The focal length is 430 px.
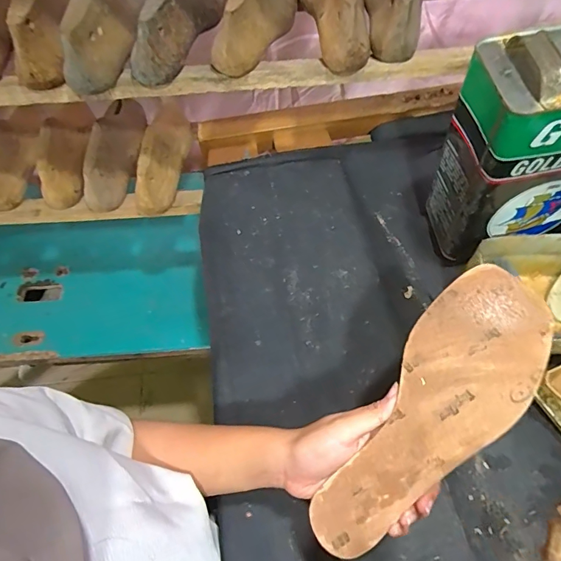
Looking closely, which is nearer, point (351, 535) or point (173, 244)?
point (351, 535)

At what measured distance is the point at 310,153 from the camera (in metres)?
0.660

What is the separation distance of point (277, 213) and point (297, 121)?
0.592 feet

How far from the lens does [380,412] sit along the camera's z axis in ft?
1.013

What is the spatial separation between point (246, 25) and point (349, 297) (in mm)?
326

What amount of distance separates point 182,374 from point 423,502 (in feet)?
3.698

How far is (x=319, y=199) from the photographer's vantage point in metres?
0.608

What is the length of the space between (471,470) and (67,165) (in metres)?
0.679

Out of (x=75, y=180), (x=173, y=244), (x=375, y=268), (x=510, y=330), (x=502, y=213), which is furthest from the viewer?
(x=173, y=244)

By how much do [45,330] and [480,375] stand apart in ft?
2.538

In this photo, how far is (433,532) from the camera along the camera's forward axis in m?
0.403

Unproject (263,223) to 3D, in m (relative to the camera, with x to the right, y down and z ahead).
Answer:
(-0.023, -0.079, 0.593)

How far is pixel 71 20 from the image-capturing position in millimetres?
413

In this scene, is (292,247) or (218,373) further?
(292,247)

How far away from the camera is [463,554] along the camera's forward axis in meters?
0.395

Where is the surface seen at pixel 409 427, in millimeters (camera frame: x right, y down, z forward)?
(91, 104, 303)

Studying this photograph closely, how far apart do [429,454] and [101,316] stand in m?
0.695

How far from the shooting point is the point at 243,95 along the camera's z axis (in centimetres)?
101.0

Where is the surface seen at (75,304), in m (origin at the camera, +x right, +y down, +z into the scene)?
(-0.400, 0.047, 0.834)

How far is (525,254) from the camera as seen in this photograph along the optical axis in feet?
1.647

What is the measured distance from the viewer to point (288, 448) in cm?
32.5

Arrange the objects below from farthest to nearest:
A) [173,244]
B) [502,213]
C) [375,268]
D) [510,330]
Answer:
[173,244] → [375,268] → [502,213] → [510,330]

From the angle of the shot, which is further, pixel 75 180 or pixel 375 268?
pixel 75 180
